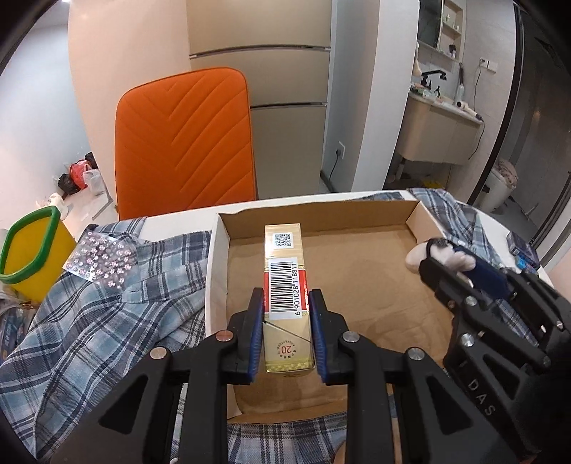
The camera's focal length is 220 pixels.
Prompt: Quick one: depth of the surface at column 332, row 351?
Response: Somewhere near 7.1 centimetres.

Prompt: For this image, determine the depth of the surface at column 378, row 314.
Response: Looks like 18.5 centimetres.

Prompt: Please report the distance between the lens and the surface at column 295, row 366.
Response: 8.9 centimetres from the camera.

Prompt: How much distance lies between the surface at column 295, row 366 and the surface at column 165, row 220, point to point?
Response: Straight line: 26.4 centimetres.

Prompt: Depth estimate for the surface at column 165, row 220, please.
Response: I'd estimate 27.2 centimetres.

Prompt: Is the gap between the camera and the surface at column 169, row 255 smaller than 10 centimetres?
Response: nope

